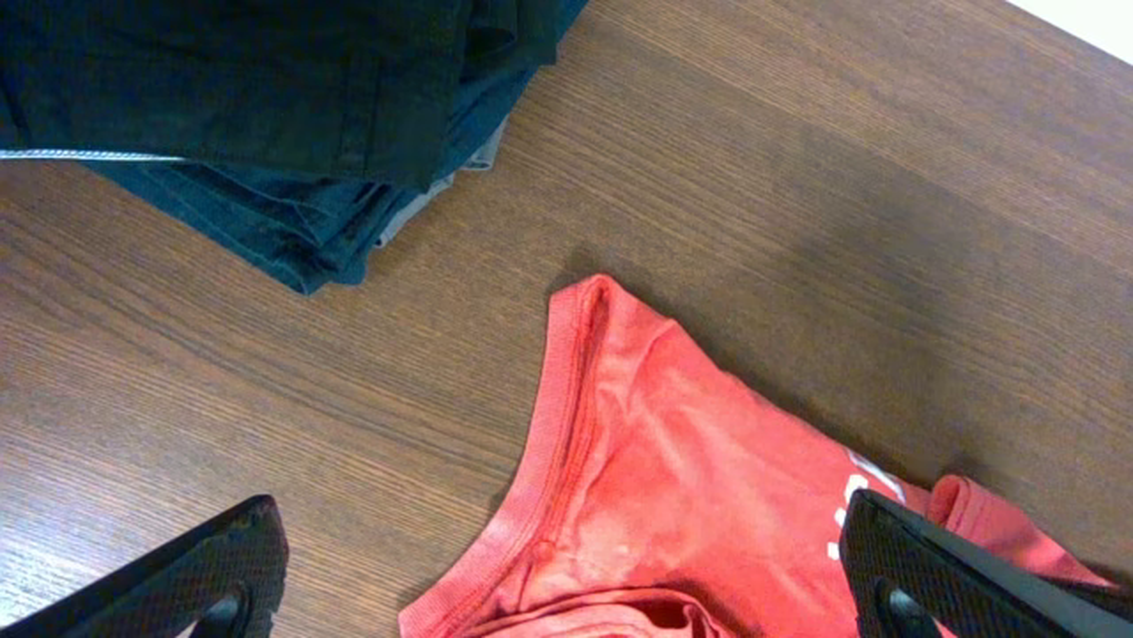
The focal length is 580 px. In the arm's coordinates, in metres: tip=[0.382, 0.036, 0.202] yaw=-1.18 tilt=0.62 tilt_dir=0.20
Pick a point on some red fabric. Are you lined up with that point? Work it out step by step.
Red fabric: pixel (662, 530)
Where the gripper would land, going straight down: (509, 445)
Error right in the picture ≈ 0.081 m
Error up in the picture ≈ -0.043 m
Picture right, in the arm's axes = (cos(yaw), sin(yaw)) = (cos(-1.18), sin(-1.18)) = (0.381, -0.925)
Picture up, in the arm's axes = (-sin(yaw), cos(yaw)) = (0.925, 0.381)
Move = error right × picture right + error up × picture up = 0.081 × (0.381, -0.925) + (-0.043) × (0.925, 0.381) = (-0.009, -0.091) m
Target = tip + move = (0.382, 0.036) + (-0.009, -0.091) = (0.373, -0.055) m
Distance to move = √((-0.009)² + (-0.091)²) = 0.091 m
Lined up (within 0.02 m)? 0.091 ≥ 0.02, so no
